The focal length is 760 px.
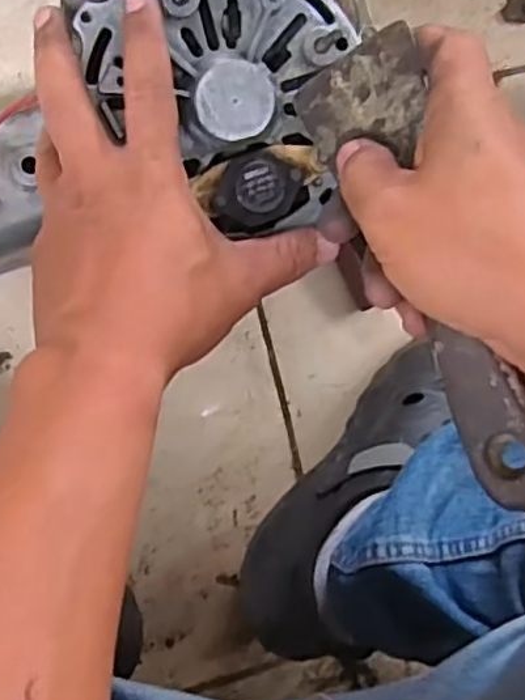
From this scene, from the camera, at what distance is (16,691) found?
8.18 inches

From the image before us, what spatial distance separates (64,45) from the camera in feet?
1.014

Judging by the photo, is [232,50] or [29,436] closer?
[29,436]

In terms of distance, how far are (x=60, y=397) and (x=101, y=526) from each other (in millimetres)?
46

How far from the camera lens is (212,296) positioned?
0.306 meters

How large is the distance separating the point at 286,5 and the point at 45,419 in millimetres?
210

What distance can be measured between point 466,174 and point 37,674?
7.75 inches

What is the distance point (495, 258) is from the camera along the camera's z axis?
0.240 m

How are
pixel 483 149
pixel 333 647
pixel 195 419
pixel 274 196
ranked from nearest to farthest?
1. pixel 483 149
2. pixel 274 196
3. pixel 333 647
4. pixel 195 419

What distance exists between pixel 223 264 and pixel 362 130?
81mm

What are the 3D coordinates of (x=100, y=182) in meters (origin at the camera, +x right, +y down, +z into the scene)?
(-0.066, -0.068, 0.303)

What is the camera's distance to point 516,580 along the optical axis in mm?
414

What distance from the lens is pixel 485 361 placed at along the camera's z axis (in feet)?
0.899

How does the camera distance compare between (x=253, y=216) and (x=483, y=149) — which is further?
(x=253, y=216)

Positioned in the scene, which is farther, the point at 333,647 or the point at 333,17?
the point at 333,647

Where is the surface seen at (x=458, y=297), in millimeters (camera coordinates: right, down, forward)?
(64, -17, 251)

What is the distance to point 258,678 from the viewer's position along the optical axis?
619 mm

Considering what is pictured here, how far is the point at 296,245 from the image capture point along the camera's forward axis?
0.340m

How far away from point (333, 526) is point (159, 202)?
299mm

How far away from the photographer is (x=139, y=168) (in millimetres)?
300

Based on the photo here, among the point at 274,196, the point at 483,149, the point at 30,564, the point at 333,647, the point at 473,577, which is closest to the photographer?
the point at 30,564

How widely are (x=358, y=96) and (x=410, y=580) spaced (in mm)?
268

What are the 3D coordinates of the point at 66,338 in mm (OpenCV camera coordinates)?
(-72, -4, 277)
